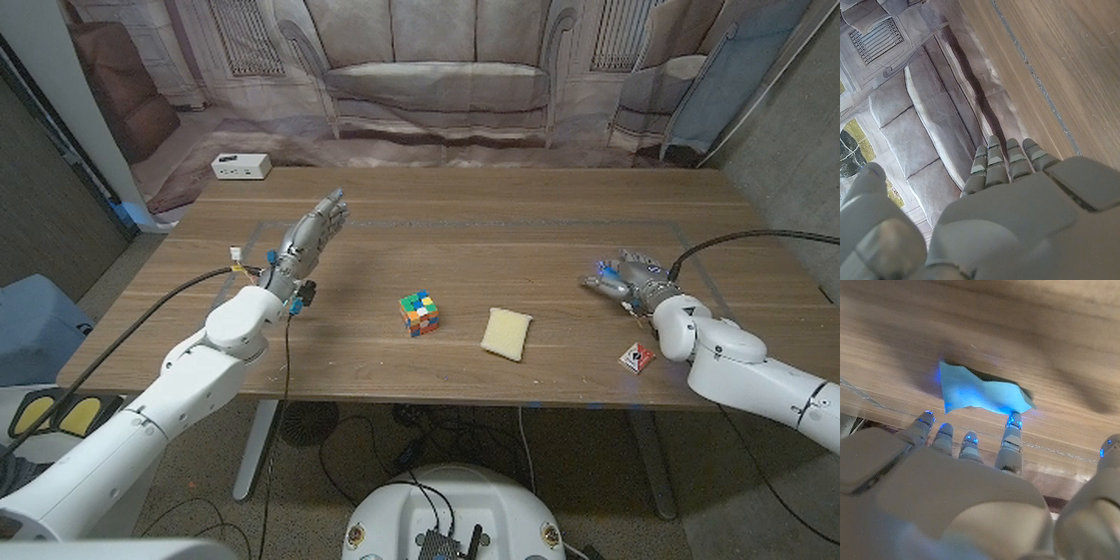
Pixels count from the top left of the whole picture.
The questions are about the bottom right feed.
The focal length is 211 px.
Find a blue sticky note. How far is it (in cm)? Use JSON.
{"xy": [978, 393], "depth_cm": 16.0}
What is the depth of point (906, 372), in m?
0.177
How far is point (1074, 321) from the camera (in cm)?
8.2
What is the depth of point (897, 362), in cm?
16.1
